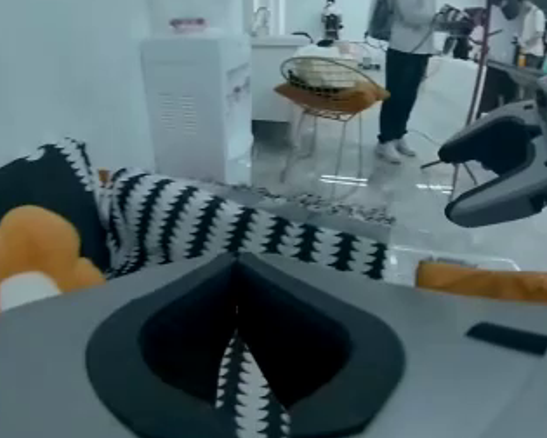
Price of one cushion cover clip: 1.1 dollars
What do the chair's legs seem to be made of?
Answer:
The chair's legs seem to be made of thin metal.
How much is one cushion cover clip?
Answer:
One cushion cover clip costs 1.1 dollars.
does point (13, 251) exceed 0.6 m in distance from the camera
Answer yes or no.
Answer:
No
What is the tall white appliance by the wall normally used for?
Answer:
Dispensing drinking water
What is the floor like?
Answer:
The floor is shiny, pale grey and reflective.
